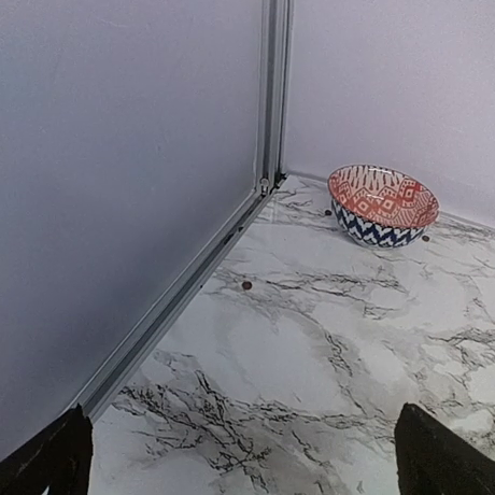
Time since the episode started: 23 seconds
Q1. What is the remaining forward travel for the fingers to reach the small red-patterned bowl seen at [383, 204]? A rough figure will do. Use a full sentence.
A1. Only counting the approach direction, the small red-patterned bowl seen at [383, 204] is forward of the fingertip plane by 301 millimetres.

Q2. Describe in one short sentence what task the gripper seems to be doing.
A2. The gripper seems to be approaching a bowl, perhaps to pick it up.

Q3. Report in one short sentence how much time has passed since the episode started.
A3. 23 seconds have passed since the episode started.

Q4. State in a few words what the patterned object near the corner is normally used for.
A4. Holding or serving food.

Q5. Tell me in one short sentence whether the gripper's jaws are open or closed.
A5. The gripper's jaws are open.

Q6. lateral offset of the small red-patterned bowl seen at [383, 204] from the end effector's fingertips. A rough figure will do. Use a full sentence.
A6. Lining my fingers up with the small red-patterned bowl seen at [383, 204] takes a sideways move of 158 millimetres right.

